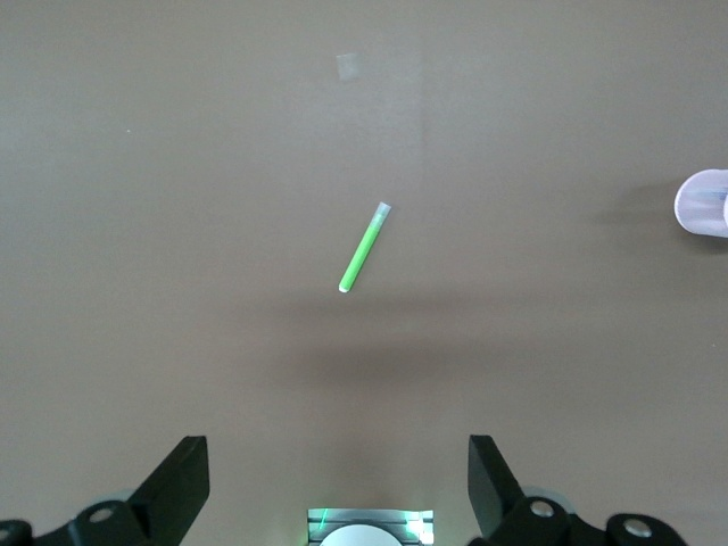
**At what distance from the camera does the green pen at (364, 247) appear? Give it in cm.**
around 59.2 cm

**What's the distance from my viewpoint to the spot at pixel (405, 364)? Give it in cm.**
around 63.2 cm

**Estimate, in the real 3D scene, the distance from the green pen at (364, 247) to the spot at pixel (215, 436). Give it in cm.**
around 37.6 cm

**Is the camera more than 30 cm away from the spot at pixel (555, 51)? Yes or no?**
yes

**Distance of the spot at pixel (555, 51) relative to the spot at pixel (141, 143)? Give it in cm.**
around 54.6 cm

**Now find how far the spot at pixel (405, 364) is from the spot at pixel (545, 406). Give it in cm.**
around 21.1 cm

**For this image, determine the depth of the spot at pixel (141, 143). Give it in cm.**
around 58.9 cm

